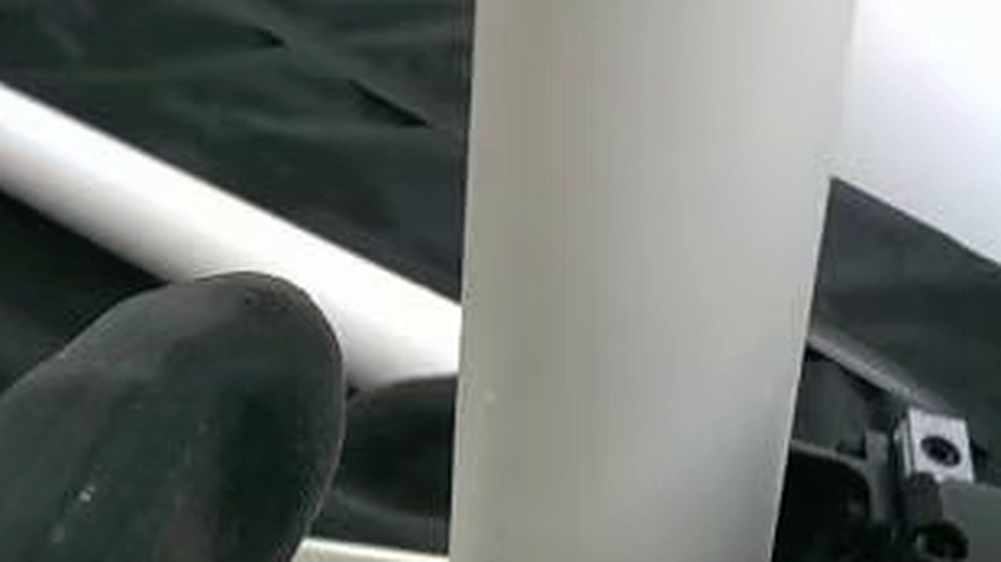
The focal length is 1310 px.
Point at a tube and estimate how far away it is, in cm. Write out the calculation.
Location: (108, 192)
Edge pixels: (105, 246), (148, 156)
Size in pixels = √((148 - 105)² + (246 - 156)²) = 100 px
Real size ≈ 3.1 cm
Distance from the camera = focal length × real size / size in pixels = 1310 × 3.1 / 100 = 40.6 cm
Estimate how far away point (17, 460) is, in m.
0.067
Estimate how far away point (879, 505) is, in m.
0.160
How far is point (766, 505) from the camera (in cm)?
13.7
